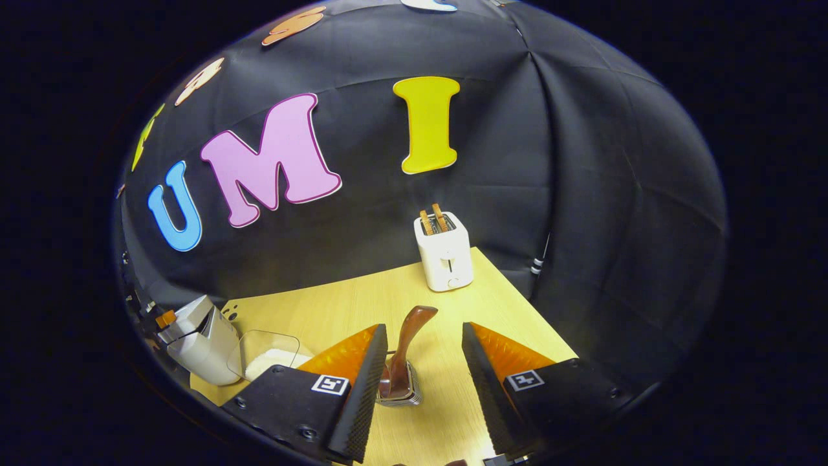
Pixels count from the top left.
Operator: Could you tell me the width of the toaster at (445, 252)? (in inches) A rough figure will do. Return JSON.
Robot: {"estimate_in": 4}
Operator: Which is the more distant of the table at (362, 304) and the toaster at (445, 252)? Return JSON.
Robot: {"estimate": "table"}
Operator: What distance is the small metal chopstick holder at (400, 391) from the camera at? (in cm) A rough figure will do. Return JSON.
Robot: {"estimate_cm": 20}
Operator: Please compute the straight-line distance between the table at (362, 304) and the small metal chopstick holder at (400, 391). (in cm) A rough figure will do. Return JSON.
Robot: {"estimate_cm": 35}
